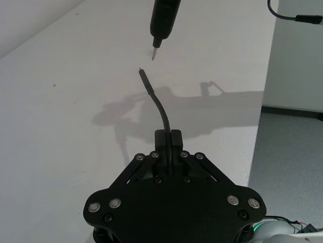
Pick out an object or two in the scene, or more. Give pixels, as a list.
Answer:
- cable (164,118)

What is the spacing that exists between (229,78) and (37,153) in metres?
0.333

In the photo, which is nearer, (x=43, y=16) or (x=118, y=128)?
(x=118, y=128)

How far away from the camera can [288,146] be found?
1087mm

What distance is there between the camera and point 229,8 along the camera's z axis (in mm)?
477

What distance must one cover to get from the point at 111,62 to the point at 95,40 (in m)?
0.101

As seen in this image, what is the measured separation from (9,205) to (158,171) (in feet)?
0.778

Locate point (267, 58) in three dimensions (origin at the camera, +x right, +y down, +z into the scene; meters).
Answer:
(0.197, -0.118, 0.366)

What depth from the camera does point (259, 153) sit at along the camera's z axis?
1.083 m

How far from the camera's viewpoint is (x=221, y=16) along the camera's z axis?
46.4cm

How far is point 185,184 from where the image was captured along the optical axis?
114 mm

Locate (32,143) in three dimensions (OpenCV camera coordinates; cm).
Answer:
(-19.7, 3.1, 30.1)

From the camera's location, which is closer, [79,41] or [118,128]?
[118,128]

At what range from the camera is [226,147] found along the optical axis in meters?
0.276

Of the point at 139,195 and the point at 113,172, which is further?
the point at 113,172

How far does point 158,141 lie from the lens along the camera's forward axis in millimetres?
164

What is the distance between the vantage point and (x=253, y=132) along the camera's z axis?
28.6 centimetres

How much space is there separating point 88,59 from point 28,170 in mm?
241
